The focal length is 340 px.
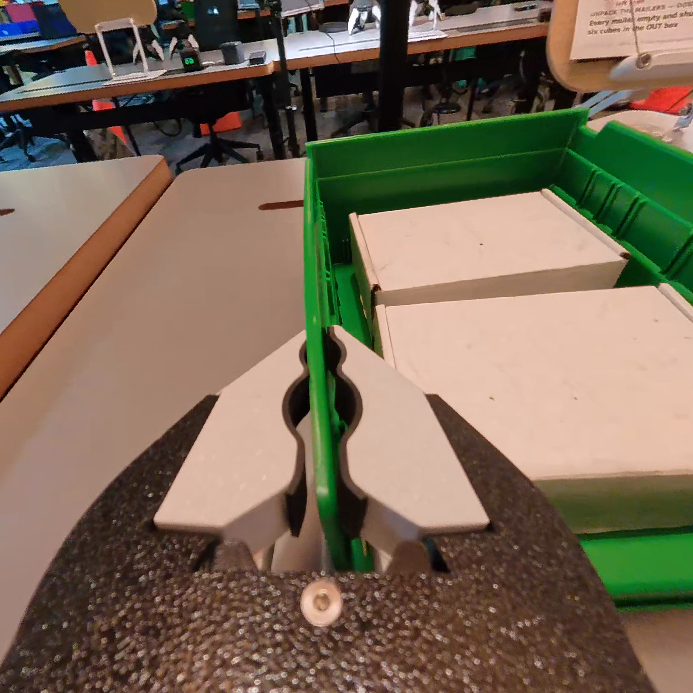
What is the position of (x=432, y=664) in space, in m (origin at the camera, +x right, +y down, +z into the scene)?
(0.011, 0.041, 0.042)

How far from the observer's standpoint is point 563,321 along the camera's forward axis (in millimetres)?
184

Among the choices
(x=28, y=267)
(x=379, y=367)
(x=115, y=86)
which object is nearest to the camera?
(x=379, y=367)

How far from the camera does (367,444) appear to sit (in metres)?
0.080

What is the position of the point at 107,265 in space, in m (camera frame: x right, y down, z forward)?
(-0.272, -0.090, 0.377)

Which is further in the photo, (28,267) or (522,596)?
(28,267)

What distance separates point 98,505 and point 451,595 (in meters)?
0.065

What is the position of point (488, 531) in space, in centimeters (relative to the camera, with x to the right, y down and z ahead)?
(2.6, 3.5, 6.4)

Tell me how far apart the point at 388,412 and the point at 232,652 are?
6.0cm

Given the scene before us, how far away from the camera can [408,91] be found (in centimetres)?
350.6

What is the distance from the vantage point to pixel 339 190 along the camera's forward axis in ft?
0.968

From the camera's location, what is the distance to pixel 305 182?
22.2 cm

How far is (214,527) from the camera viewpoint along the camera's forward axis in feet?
0.198

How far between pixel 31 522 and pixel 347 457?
0.216 m

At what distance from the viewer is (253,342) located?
26.8 cm

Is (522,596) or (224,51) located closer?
(522,596)

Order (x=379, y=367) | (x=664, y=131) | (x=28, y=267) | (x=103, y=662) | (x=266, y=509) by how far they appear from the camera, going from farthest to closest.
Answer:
(x=664, y=131) > (x=28, y=267) > (x=379, y=367) > (x=266, y=509) > (x=103, y=662)

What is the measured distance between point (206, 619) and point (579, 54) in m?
0.510

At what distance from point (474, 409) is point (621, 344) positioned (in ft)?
0.267

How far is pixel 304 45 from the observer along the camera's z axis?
1.505 meters

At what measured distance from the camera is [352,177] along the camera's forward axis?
11.46 inches

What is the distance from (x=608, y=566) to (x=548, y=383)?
7.1 cm

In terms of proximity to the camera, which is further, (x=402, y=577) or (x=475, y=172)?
(x=475, y=172)
